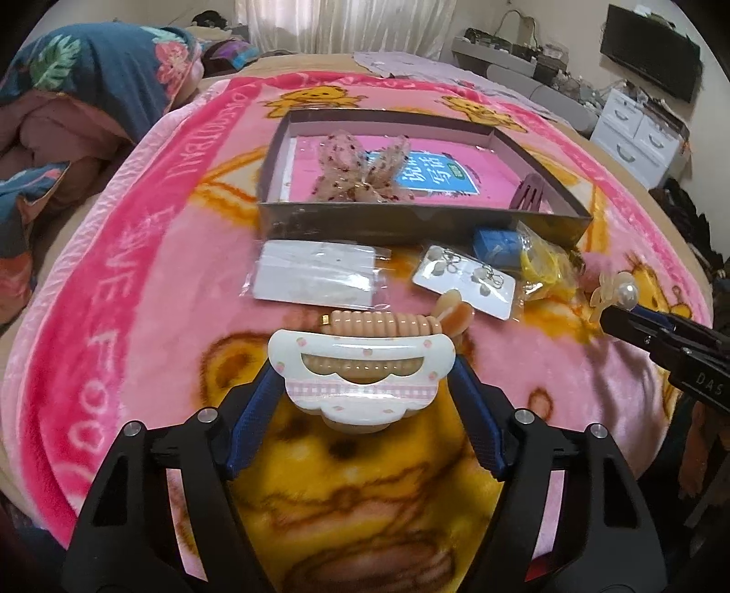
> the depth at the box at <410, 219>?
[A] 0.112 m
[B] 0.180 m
B
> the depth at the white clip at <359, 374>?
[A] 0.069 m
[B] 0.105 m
B
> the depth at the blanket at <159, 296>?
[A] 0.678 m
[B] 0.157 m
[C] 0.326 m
B
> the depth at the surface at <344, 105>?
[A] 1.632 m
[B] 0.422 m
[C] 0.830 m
B
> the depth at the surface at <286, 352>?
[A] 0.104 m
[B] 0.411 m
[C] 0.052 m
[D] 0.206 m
A
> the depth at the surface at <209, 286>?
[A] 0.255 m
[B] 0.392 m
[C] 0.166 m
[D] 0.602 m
C
